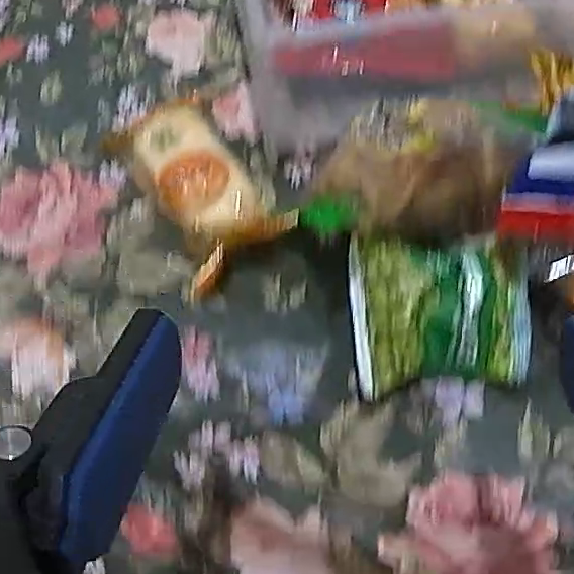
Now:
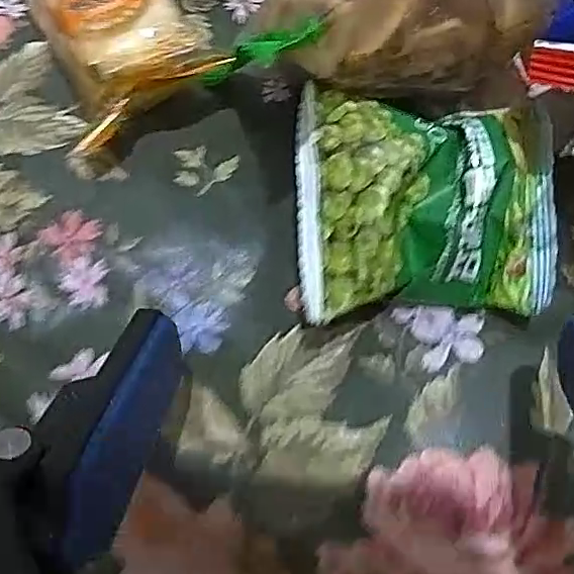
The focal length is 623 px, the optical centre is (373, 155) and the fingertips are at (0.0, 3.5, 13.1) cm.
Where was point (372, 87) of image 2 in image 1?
[397, 232]
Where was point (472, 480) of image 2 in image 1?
[480, 490]
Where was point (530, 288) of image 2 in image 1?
[513, 363]
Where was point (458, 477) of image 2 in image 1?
[470, 489]
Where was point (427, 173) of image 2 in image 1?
[438, 288]
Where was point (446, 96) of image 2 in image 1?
[449, 232]
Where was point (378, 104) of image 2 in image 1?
[402, 243]
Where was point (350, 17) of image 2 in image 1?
[377, 192]
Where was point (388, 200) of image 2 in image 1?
[412, 309]
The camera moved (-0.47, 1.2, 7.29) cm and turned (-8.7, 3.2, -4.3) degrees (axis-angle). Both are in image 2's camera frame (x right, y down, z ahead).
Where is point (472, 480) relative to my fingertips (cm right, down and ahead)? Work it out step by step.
Match in image 1: (480, 490)
Lens distortion: too large to triangulate
Depth ≈ 12.4 cm
Right of the camera ≈ 2.2 cm
Down from the camera ≈ 7.3 cm
From the fingertips = (right, down, depth) − fingertips = (2.2, 7.3, 12.4) − (0.0, 3.5, 13.1) = (2.2, 3.8, -0.7) cm
Would the fingertips close on that exact spot? no
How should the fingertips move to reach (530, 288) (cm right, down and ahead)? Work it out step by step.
Match in image 1: (513, 363)
Lens distortion: too large to triangulate
Depth ≈ 14.5 cm
Right of the camera ≈ 3.8 cm
Down from the camera ≈ 3.2 cm
From the fingertips = (right, down, depth) − fingertips = (3.8, 3.2, 14.5) − (0.0, 3.5, 13.1) = (3.8, -0.3, 1.4) cm
Would the fingertips close on that exact spot? maybe
